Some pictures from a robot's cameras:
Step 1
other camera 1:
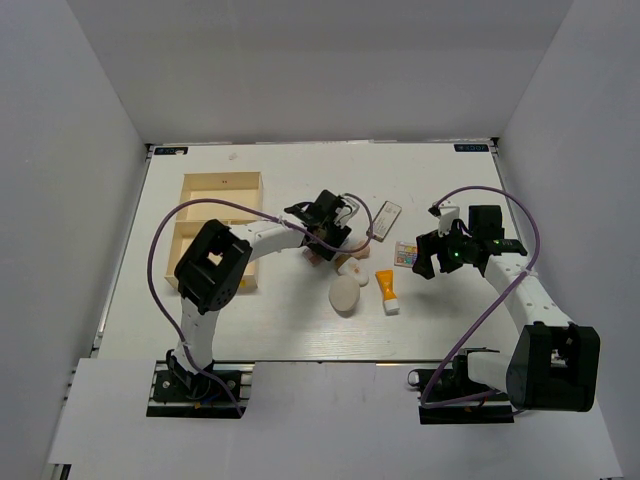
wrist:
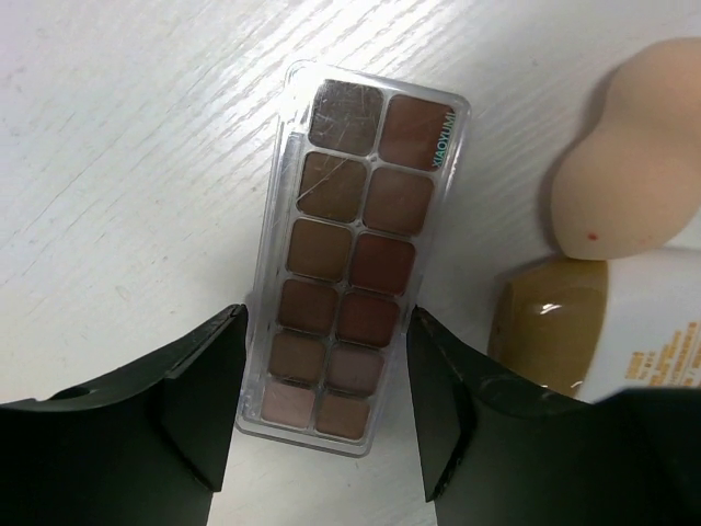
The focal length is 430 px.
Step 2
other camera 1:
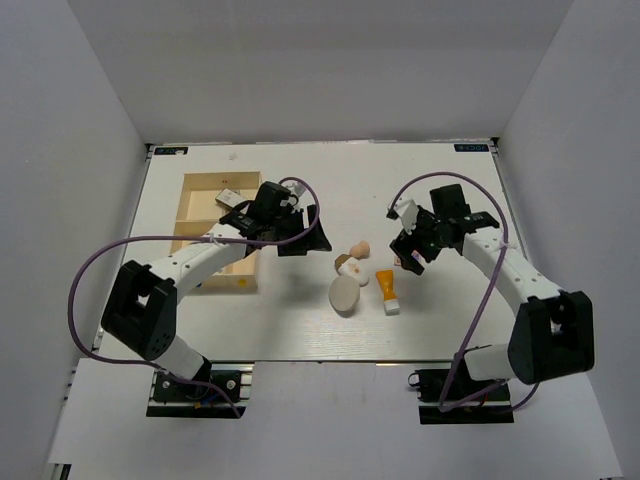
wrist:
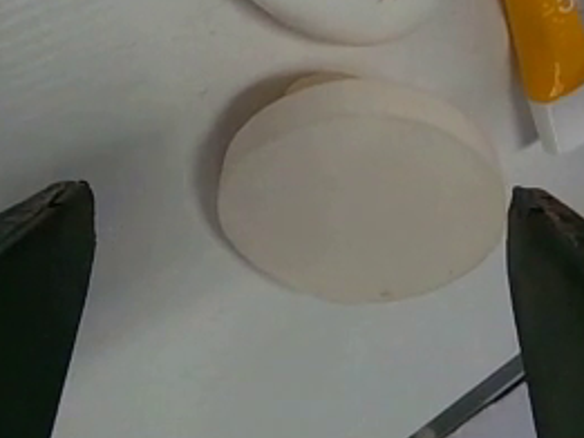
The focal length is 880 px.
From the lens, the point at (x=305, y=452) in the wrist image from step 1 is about 7 inches away.
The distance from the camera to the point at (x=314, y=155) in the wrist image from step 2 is 10 inches.
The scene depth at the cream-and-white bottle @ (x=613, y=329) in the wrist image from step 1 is 5 inches.
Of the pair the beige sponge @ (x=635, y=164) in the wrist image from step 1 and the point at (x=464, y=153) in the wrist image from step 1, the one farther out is the point at (x=464, y=153) in the wrist image from step 1.
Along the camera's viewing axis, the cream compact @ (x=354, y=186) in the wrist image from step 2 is 10 inches out.
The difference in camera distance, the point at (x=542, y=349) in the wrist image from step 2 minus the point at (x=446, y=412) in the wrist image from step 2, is -11 inches.
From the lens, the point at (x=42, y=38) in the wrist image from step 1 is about 5 inches away.
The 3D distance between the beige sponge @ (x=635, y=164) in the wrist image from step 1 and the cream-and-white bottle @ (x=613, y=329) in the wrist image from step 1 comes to 2 inches.
